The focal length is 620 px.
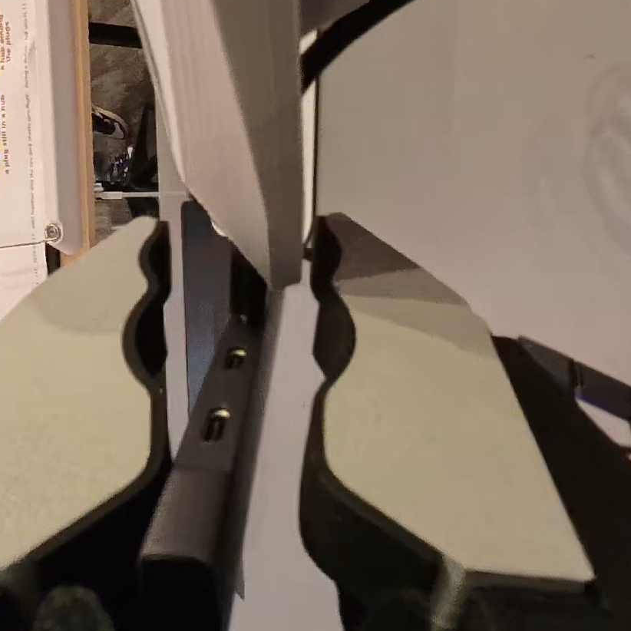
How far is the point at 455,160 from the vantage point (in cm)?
33.3

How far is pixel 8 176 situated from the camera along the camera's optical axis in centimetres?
37.4

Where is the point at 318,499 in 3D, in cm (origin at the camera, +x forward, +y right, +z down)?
(7.3, 0.0, 2.0)

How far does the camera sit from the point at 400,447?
0.257 ft

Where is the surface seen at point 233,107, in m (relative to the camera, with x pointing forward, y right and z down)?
(0.077, -0.011, -0.027)

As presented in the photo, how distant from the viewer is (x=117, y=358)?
0.09 meters

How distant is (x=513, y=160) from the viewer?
12.03 inches

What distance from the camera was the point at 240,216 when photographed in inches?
3.65

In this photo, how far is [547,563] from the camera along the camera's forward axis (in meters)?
0.07

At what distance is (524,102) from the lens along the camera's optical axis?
296 mm

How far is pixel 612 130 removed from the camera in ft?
0.88

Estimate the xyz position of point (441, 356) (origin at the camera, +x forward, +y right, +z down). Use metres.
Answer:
(0.092, 0.017, 0.005)
